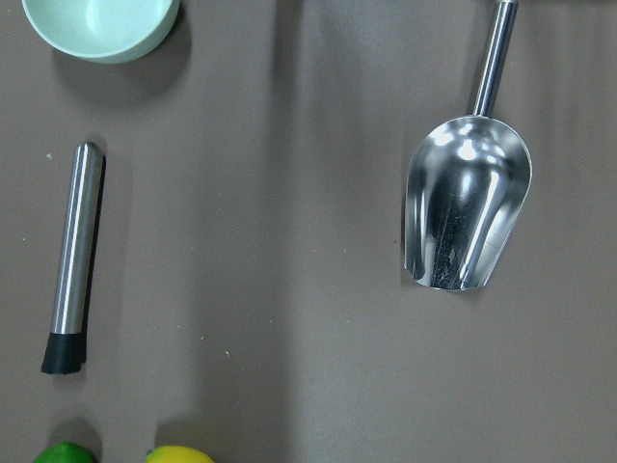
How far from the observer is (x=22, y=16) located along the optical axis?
0.428 metres

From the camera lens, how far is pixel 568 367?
384mm

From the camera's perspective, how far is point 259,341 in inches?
15.83

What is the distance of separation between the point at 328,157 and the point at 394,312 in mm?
151

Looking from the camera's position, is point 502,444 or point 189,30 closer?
point 502,444

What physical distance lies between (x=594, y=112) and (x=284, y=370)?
0.357m

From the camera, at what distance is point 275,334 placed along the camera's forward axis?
1.317 ft

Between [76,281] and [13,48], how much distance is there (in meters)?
0.236

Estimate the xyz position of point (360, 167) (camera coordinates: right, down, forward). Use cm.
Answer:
(4.5, -5.7, 40.2)

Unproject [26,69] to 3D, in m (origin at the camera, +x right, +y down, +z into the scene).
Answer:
(-0.272, -0.154, 0.426)

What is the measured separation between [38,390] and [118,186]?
203 mm

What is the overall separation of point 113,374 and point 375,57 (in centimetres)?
37.6

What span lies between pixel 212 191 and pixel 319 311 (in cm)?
14.6

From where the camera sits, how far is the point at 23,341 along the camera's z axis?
0.415 m

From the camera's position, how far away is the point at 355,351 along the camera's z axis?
0.396 metres

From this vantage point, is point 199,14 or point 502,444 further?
point 199,14

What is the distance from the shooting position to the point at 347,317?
39.8 centimetres

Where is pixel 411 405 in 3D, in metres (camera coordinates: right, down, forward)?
(0.089, 0.154, 0.391)

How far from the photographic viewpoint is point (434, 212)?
37.1 cm

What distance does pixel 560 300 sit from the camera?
0.387 meters
